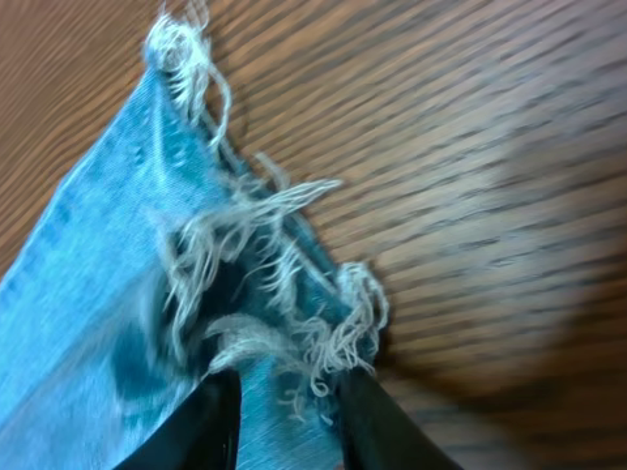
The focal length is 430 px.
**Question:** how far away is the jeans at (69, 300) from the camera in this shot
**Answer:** about 16.6 centimetres

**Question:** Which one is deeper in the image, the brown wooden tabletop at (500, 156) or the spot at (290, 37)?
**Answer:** the spot at (290, 37)

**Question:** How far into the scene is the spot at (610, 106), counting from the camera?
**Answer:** about 8.1 centimetres

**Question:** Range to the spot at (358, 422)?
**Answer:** about 7.3 centimetres

